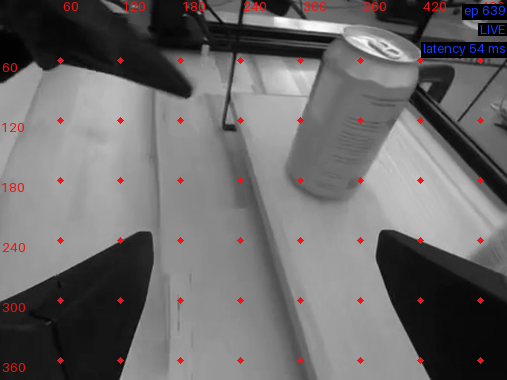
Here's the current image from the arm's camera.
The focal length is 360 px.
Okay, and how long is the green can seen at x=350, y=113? About 0.129 m
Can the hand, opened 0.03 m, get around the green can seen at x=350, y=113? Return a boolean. False
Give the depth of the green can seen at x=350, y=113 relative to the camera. About 0.238 m
